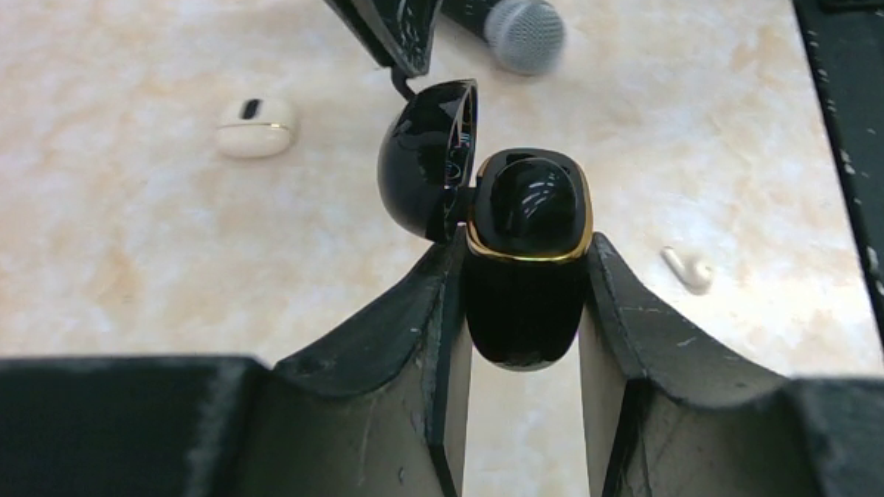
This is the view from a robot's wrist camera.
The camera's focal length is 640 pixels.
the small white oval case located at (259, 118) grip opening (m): 0.052
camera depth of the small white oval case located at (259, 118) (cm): 42.8
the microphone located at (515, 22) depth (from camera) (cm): 41.6
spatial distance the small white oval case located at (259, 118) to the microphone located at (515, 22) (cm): 18.4
